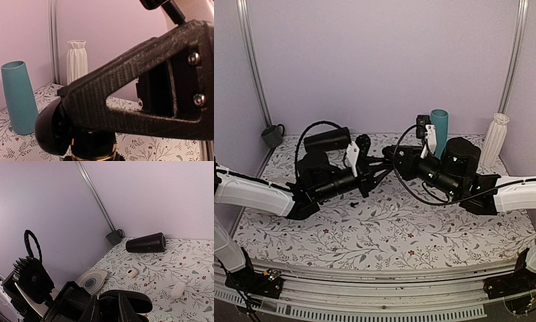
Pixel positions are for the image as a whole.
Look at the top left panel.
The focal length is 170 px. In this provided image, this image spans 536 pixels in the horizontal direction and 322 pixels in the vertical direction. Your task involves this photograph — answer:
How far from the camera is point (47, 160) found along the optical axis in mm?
375

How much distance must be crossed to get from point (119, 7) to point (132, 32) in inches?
4.41

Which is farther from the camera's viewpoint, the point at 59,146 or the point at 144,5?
the point at 144,5

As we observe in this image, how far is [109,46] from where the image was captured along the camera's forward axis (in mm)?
699

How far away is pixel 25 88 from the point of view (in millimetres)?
418

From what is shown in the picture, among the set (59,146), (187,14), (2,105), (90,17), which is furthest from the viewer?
(90,17)

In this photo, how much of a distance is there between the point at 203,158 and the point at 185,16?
0.437 meters

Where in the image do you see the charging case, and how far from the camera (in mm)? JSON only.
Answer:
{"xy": [94, 159], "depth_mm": 69}

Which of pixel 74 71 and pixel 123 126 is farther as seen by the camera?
pixel 74 71

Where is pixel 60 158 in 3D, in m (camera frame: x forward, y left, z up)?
(0.386, 0.116, -0.201)

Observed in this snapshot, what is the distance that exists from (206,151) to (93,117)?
0.496 meters

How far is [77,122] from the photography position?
0.066 meters

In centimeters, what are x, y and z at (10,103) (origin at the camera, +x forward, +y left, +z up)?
(41.1, 27.0, -6.4)

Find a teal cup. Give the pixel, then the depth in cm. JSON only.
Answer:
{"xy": [19, 98], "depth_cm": 41.0}

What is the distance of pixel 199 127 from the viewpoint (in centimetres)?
7.6

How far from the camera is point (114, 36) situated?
67.5 cm

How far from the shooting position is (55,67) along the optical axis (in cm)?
83.0

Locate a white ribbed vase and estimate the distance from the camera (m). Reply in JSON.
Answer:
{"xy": [76, 61], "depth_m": 0.587}

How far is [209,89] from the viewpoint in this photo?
0.249 ft

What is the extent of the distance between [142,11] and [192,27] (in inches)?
22.83
